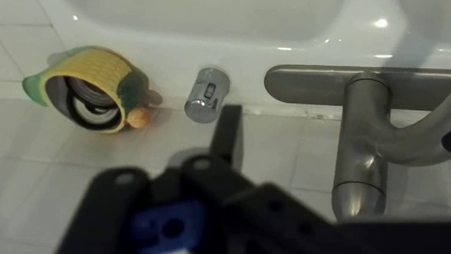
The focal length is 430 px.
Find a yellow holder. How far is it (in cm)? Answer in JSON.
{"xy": [94, 77], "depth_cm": 53.0}
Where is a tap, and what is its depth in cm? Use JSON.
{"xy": [363, 129], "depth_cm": 42.0}
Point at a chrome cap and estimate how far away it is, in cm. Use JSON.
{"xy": [207, 94], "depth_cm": 52.3}
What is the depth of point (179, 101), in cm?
61.6
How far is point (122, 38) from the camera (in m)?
0.559
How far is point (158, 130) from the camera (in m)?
0.597
